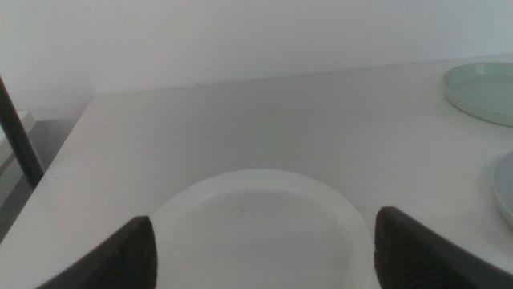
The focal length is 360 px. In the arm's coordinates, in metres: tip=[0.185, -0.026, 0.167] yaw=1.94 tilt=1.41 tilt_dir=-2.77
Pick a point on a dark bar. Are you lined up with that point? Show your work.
Dark bar: pixel (14, 132)
Spot straight below the gripper: below the image
Gap right in the image ≈ -0.269 m
Gap up in the image ≈ 0.265 m
Image right, in the arm's axes = (cos(yaw), sin(yaw)) = (cos(1.94), sin(1.94)) = (-0.361, 0.933)
Image up, in the arm's axes = (-sin(yaw), cos(yaw)) = (-0.933, -0.361)
Move = gap right * image right + gap up * image up = -0.269 * (-0.361, 0.933) + 0.265 * (-0.933, -0.361) = (-0.150, -0.347) m
New position = tip + move = (0.185, -0.026) + (-0.150, -0.347) = (0.035, -0.373) m
Distance to move = sqrt((-0.150)^2 + (-0.347)^2) = 0.378 m
Lined up (within 0.02 m)? 0.378 >= 0.02, so no
